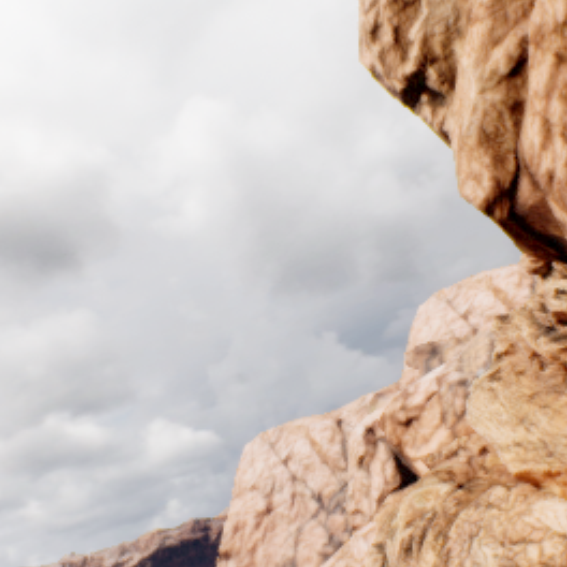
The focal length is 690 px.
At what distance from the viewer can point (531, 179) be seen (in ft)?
26.4

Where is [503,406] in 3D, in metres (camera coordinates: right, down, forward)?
(20.15, 11.41, 63.57)

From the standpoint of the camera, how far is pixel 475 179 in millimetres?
8997

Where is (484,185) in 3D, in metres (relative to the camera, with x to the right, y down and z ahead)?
(2.55, -1.24, 8.90)

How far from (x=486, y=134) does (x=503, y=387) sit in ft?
191

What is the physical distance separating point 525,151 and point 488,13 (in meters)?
1.86

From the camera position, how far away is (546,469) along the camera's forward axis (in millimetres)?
58702

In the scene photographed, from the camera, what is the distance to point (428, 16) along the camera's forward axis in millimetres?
11139

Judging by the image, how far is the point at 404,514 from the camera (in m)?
68.8

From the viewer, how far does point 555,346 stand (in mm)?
52398

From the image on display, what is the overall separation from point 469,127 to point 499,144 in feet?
1.59

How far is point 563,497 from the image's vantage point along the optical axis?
2350 inches

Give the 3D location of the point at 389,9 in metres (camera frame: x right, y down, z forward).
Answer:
(1.78, -4.63, 11.82)

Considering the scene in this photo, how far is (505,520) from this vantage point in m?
61.1

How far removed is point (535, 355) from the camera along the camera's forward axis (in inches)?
2293

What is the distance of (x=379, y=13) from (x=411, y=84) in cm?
154
